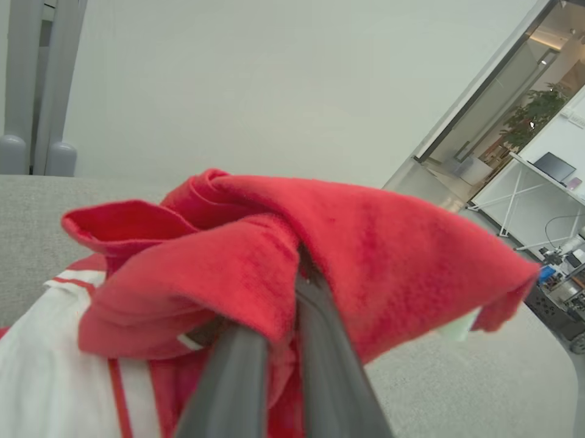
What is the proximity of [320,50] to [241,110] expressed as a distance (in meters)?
0.20

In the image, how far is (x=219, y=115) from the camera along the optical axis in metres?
0.63

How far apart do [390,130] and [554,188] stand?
320.9 centimetres

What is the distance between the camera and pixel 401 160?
1.04 metres

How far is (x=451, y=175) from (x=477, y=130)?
0.67m

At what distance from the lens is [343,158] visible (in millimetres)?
902

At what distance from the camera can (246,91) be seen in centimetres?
62.0

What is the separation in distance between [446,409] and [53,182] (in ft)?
1.49

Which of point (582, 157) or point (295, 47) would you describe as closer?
point (295, 47)

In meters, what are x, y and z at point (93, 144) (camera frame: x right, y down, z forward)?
(-0.366, -0.139, 0.539)

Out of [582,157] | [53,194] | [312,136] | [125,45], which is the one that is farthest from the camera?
[582,157]

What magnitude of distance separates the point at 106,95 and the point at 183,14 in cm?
18.2

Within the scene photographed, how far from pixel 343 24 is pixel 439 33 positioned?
28.2cm

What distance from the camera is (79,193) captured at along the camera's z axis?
0.29m

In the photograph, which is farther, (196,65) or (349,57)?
(349,57)

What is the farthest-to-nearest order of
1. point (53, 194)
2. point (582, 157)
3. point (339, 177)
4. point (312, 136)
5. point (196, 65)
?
point (582, 157) → point (339, 177) → point (312, 136) → point (196, 65) → point (53, 194)

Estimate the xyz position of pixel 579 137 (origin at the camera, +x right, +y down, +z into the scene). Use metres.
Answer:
(2.820, -0.804, 3.058)

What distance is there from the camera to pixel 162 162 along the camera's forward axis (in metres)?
0.63

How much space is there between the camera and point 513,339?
515mm

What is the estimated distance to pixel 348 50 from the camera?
67.0cm

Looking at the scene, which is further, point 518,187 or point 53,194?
point 518,187

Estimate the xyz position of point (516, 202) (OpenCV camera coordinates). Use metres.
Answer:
(2.385, -0.171, 3.326)

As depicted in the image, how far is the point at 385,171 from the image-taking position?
104.7cm
